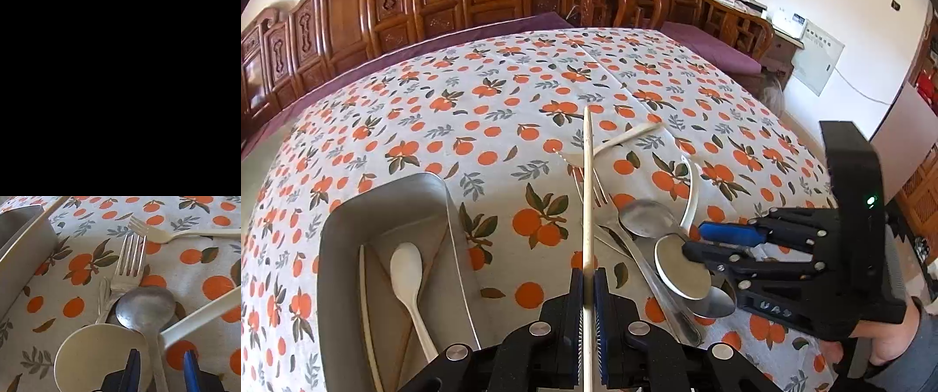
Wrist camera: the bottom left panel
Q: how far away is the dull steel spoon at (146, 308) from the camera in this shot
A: approx. 14.9cm
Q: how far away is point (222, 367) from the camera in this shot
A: approx. 11.6cm
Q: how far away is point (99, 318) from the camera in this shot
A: approx. 16.9cm
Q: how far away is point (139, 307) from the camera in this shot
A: approx. 15.1cm
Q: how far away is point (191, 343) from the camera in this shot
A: approx. 13.4cm
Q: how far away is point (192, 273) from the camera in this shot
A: approx. 17.2cm
